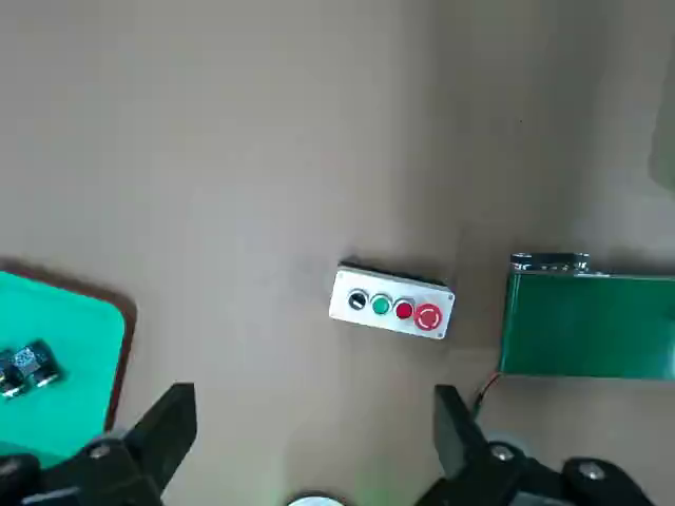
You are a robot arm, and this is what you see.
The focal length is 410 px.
**After a 16 centimetres push forward along its pointing axis, is the end effector still shy of the red button located at (x=427, y=315)?
A) No B) Yes**
B

**From the fingertips, how far forward (along the gripper axis) is the green button located at (x=381, y=305)?
A) 40.9 centimetres B) 61.5 centimetres C) 92.2 centimetres**
A

**Estimate the left/right move needed to align the gripper with the red button located at (x=427, y=315).
A) 12.2 centimetres to the left B) 12.2 centimetres to the right**
B

